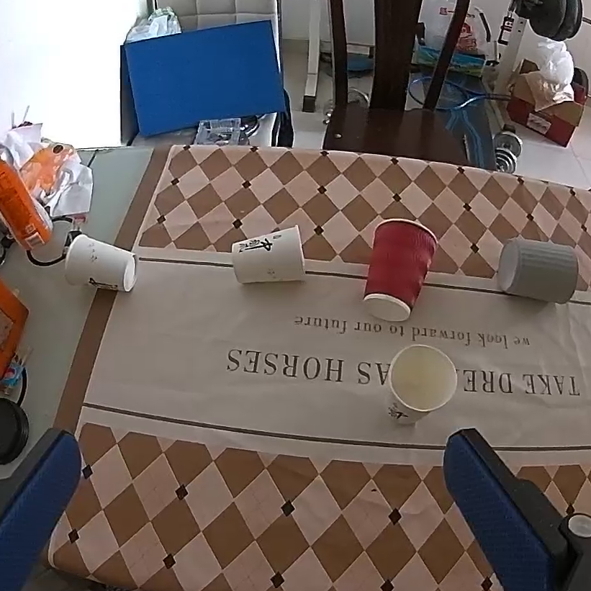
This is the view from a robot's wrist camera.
[request] If this photo were mirrored horizontally, would the red ribbed paper cup at pixel <402, 245> appear to the right or left of the grey ribbed cylindrical cup at pixel <534, 267>?
[reply] Right
[request] If this image were rotated 180 degrees, on which side of the white paper cup at pixel <422, 378> would the grey ribbed cylindrical cup at pixel <534, 267> be, right or left?
[reply] Left
[request] If the photo is trimmed a little at a time from the bottom, which of the white paper cup at pixel <422, 378> or the grey ribbed cylindrical cup at pixel <534, 267> gets cut off first?
[reply] The white paper cup
[request] If you crop this photo a little at a time from the bottom edge, which of the grey ribbed cylindrical cup at pixel <534, 267> or the white paper cup at pixel <422, 378> gets cut off first?
[reply] The white paper cup
